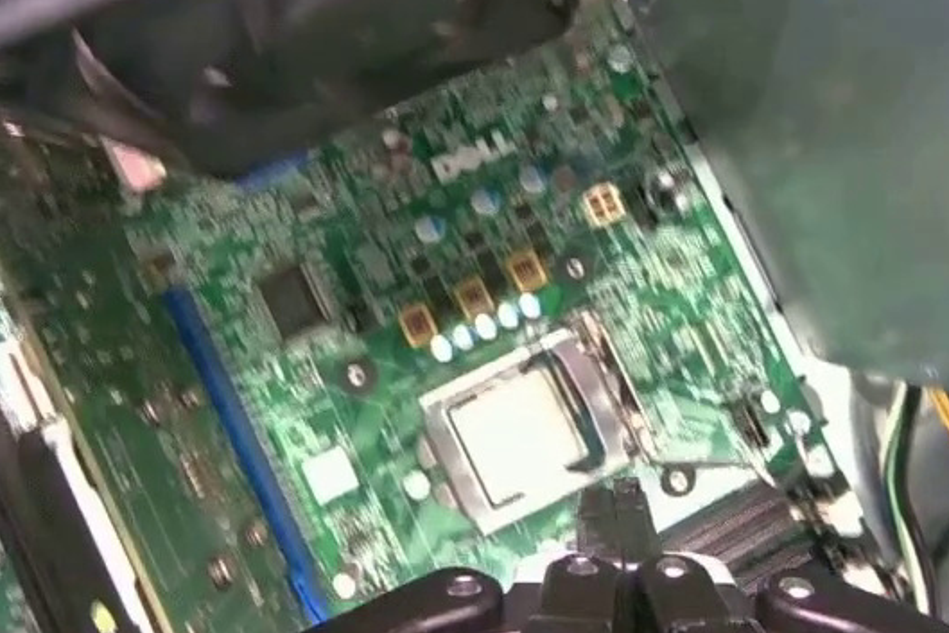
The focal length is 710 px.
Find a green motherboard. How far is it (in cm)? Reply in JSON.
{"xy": [481, 309], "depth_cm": 21.6}
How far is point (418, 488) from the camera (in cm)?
21.5
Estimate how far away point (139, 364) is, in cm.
17.4
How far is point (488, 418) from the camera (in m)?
0.216
